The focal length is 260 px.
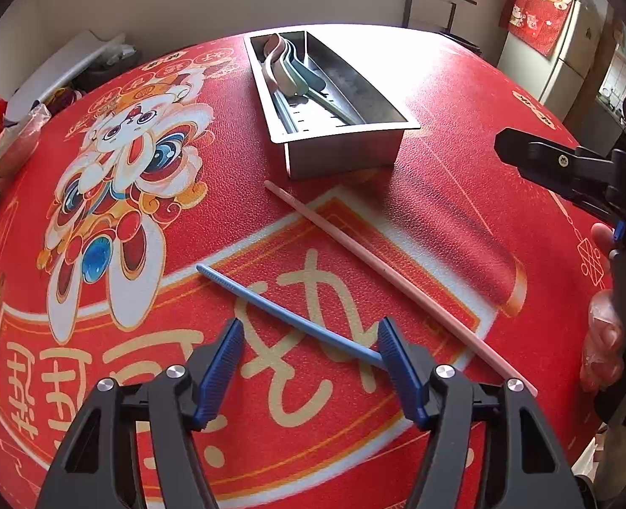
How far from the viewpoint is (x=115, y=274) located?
0.139m

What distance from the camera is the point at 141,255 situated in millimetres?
145

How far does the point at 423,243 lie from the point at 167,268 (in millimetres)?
158

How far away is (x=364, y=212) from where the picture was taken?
0.160 m

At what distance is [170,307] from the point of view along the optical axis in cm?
13.0

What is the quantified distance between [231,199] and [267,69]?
0.155 m

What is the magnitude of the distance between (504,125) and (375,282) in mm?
292

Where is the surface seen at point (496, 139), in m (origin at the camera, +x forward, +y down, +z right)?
(0.097, -0.057, 0.092)

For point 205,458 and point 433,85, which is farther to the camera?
point 433,85

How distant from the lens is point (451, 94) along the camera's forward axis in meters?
0.256

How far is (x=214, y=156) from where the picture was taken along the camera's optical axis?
7.38 inches

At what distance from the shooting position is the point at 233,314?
0.130 m

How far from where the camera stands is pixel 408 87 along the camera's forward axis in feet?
0.832

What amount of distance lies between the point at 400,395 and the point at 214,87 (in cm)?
34.5

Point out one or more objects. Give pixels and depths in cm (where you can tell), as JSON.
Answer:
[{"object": "red printed tablecloth", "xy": [459, 112], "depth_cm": 23.3}, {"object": "blue chopstick", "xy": [268, 305], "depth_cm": 13.0}, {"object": "steel tray", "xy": [341, 146], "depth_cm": 15.3}, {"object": "pink chopstick", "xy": [375, 264], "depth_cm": 14.1}, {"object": "fridge", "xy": [565, 66]}]

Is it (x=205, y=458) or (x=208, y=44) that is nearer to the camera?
(x=205, y=458)

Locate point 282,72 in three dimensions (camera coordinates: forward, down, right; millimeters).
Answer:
(220, -188, -30)
